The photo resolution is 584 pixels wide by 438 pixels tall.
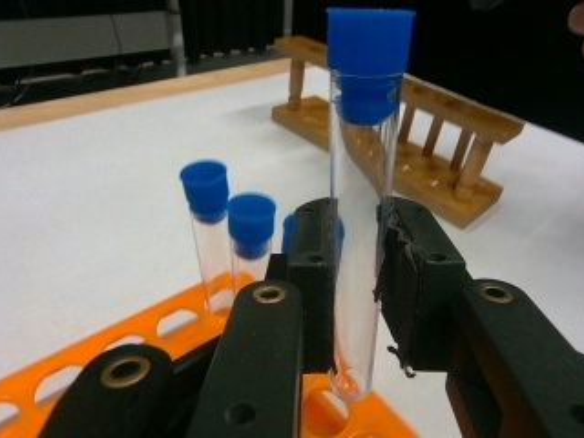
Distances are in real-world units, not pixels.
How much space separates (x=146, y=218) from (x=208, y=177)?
0.178 metres

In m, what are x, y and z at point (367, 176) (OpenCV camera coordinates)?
(0.013, -0.008, 0.069)

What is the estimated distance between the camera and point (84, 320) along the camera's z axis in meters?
0.229

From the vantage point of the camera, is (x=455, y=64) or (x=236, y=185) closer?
(x=236, y=185)

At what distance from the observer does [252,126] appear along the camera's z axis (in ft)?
1.404

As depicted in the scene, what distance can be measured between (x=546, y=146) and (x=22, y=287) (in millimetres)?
515

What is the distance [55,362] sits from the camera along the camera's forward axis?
0.156 meters

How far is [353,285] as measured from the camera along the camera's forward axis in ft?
0.264

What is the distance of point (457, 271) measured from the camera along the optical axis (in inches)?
2.85

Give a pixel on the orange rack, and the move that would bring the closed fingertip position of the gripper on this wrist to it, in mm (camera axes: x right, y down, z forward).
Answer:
[17,384], offset (-116, 51, 36)

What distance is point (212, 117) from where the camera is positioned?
436mm

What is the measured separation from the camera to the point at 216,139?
1.316 ft

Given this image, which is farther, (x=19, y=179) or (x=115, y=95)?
(x=115, y=95)

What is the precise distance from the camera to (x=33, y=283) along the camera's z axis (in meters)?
0.247

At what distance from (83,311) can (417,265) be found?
219 millimetres

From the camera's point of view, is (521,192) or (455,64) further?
(455,64)

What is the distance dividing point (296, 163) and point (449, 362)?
0.310 m

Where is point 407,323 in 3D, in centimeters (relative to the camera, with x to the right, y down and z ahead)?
(2.3, 2.1, 7.8)
